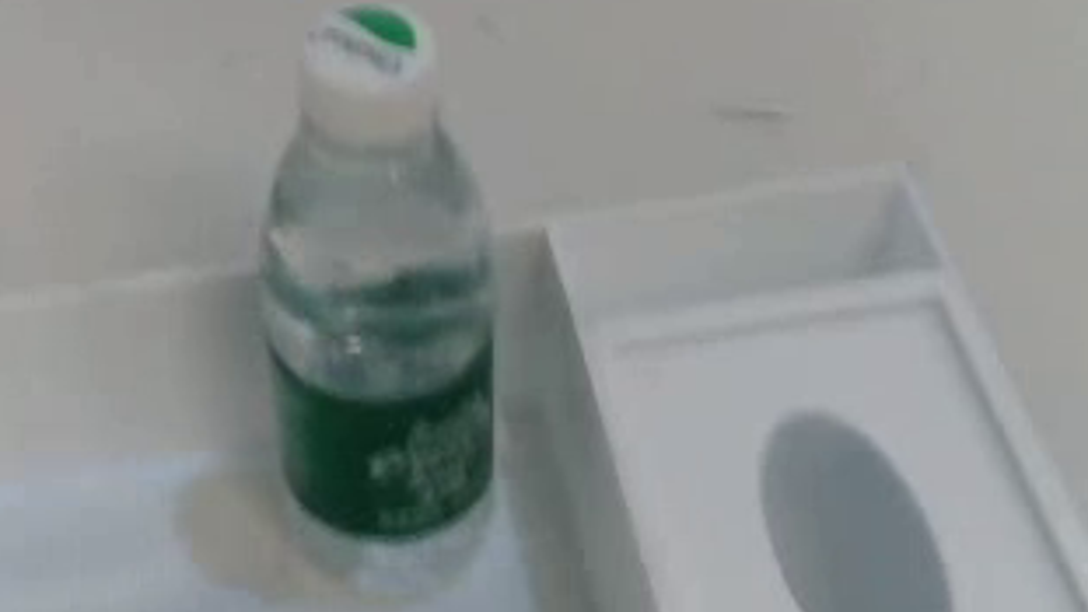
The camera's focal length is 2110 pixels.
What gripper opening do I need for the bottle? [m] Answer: 0.058 m
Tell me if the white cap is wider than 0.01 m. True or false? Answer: True
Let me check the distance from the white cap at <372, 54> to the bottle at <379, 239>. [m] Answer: 0.048 m
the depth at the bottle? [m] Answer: 0.512 m
